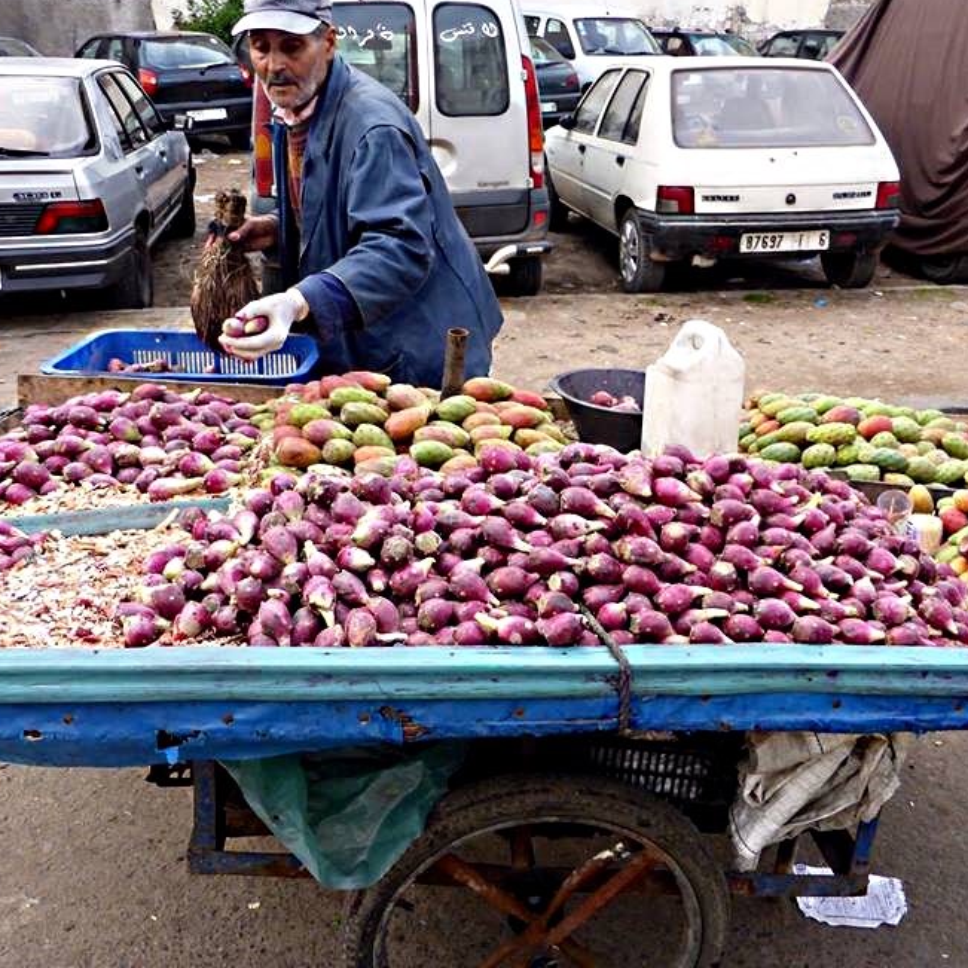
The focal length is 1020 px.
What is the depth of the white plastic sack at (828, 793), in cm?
203.1
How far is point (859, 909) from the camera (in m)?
2.650
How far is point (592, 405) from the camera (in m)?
3.045
